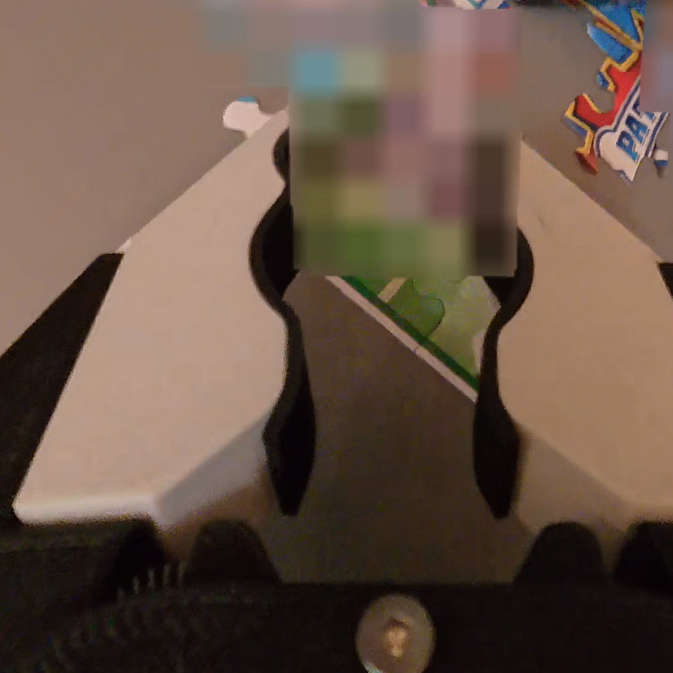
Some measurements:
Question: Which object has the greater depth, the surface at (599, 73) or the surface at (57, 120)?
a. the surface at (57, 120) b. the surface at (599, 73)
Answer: b.

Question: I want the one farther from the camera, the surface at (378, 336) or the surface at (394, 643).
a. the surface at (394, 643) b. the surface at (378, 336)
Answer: b.

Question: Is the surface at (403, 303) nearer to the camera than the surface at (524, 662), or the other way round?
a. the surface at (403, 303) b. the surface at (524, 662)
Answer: b.

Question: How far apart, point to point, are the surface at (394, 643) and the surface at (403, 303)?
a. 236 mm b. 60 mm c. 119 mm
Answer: c.

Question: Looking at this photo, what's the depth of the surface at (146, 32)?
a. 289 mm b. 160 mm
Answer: b.

